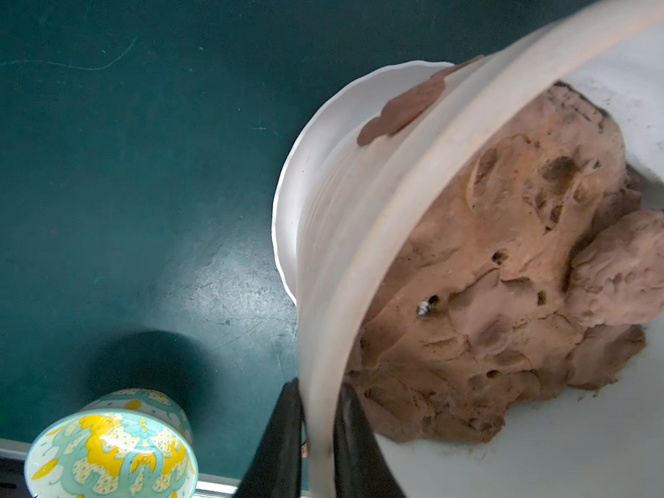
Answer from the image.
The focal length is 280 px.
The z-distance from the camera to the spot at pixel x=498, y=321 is 132mm.
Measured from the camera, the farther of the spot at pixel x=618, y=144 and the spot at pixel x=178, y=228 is the spot at pixel x=178, y=228.
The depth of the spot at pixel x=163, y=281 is 227mm.
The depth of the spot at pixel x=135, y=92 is 184mm.
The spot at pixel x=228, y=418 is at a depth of 283mm.
